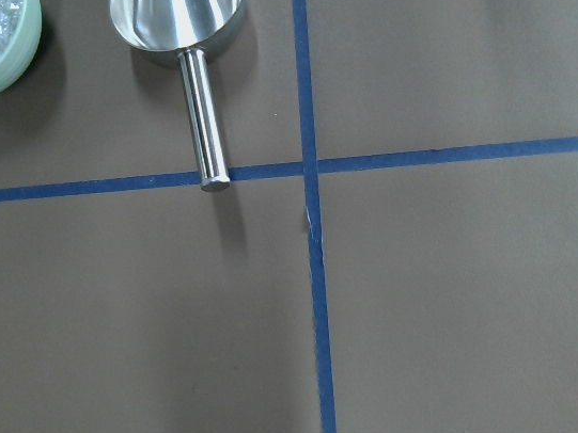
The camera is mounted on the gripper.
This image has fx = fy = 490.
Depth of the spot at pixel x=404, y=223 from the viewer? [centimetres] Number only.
34.6

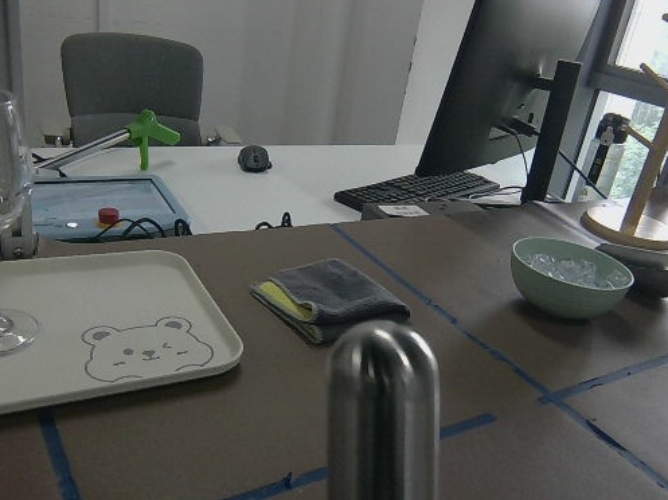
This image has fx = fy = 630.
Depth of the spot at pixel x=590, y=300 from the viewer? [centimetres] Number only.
65.4

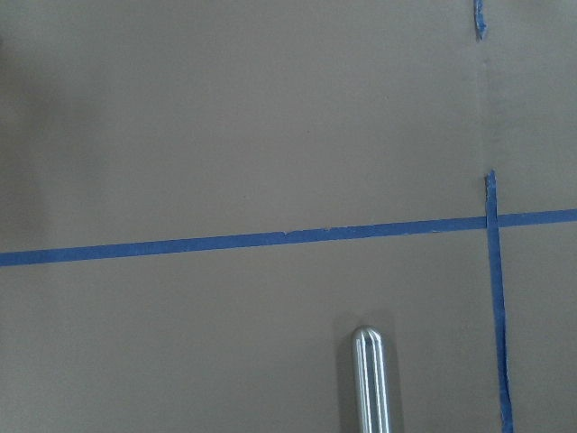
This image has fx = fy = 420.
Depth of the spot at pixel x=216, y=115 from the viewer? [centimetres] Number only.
32.2

